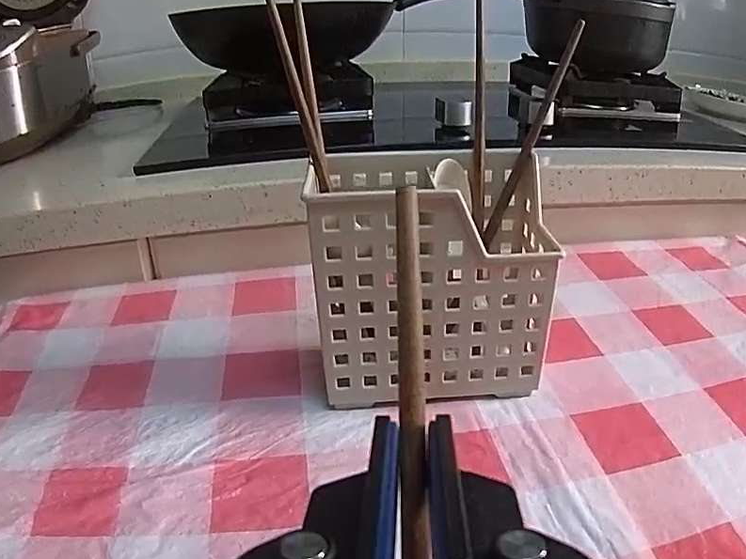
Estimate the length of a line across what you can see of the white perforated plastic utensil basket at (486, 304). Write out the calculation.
Actual span ≈ 16.1 cm
Opposite edges: (427, 153), (444, 397)
Apparent span = √((444 − 427)² + (397 − 153)²) = 245 px
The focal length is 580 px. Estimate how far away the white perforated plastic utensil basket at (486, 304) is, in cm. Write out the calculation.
Distance = focal length × actual span / apparent span = 580 × 16.1 / 245 = 38.1 cm
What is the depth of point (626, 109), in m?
0.773
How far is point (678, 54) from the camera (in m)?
1.140
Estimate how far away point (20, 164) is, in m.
0.618
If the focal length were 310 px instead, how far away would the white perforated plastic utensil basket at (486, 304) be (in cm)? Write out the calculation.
Distance = focal length × actual span / apparent span = 310 × 16.1 / 245 = 20.4 cm
